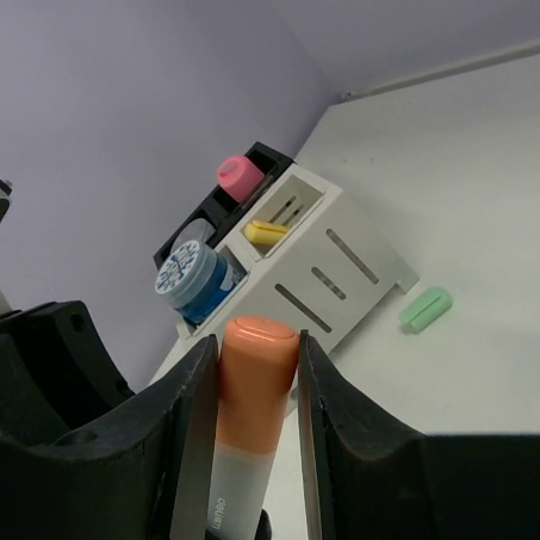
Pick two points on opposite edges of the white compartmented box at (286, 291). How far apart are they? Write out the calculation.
Real span ≈ 14.7 cm
Edges: (229, 233), (337, 342)
Span in pixels = sqrt((337 - 229)^2 + (342 - 233)^2) = 153 px
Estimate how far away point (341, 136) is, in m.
0.709
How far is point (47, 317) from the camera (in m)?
0.177
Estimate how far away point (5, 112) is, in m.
0.549
